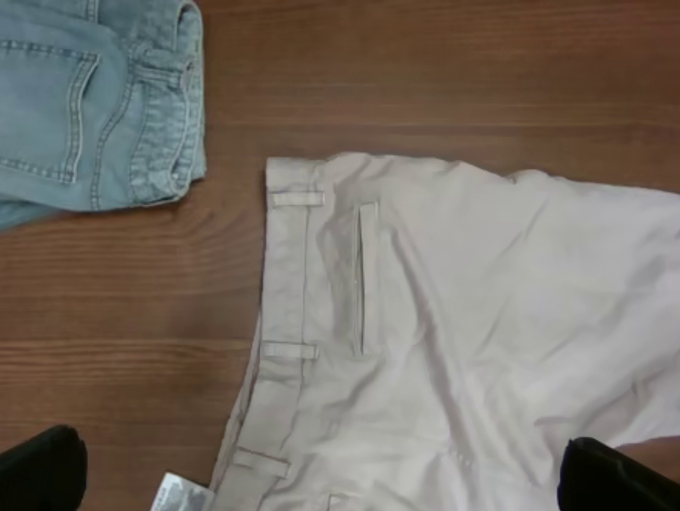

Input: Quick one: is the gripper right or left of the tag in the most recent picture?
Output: Right.
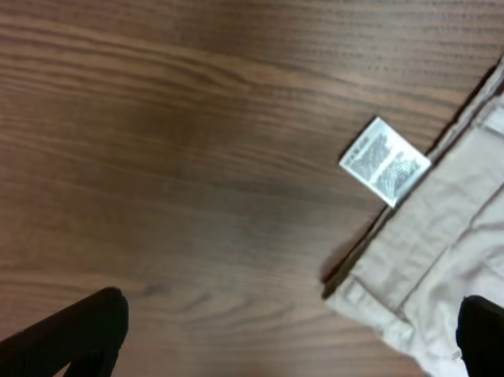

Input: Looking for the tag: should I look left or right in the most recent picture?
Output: Right.
